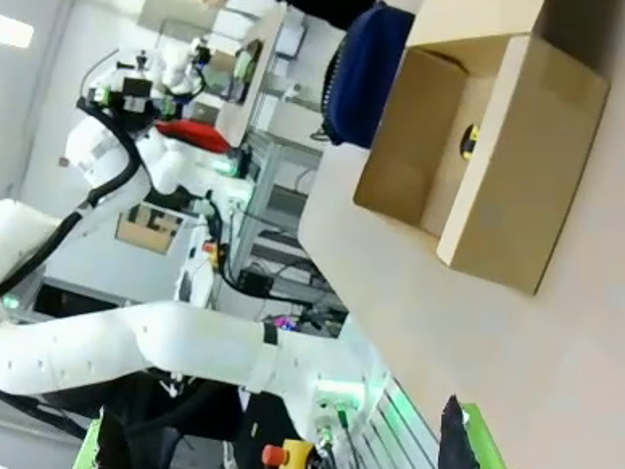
**Question:** Which has the larger distance to the camera, the box near column 516, row 176 or point column 263, row 379?
**Answer:** point column 263, row 379

**Question:** the camera and point column 616, row 242 less than 20 cm apart?
**Answer:** no

**Question:** Camera distance of point column 550, row 400?
**Answer:** 39.5 cm

**Question:** Which one is more distant from the lens: point column 614, row 240 or point column 226, row 203?
**Answer:** point column 226, row 203

**Question:** how far away is point column 456, row 115 from the camera in this shot
**Answer:** 65.3 cm

**Question:** How far into the scene is point column 380, row 95, counting from the camera?
**Answer:** 80.8 cm

